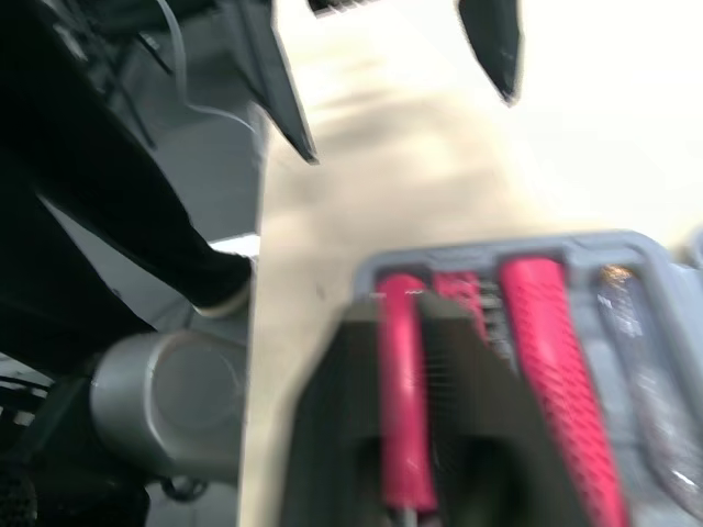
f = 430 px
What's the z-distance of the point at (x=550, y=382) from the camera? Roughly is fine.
About 15 centimetres
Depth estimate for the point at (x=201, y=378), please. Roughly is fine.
About 31 centimetres
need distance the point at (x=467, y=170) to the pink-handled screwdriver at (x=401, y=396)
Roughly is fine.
About 20 centimetres
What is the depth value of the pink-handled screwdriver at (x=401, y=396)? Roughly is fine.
About 7 centimetres
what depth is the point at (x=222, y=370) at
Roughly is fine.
About 33 centimetres
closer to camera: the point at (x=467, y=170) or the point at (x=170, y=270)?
The point at (x=467, y=170)
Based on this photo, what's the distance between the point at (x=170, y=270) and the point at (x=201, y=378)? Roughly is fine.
About 74 centimetres
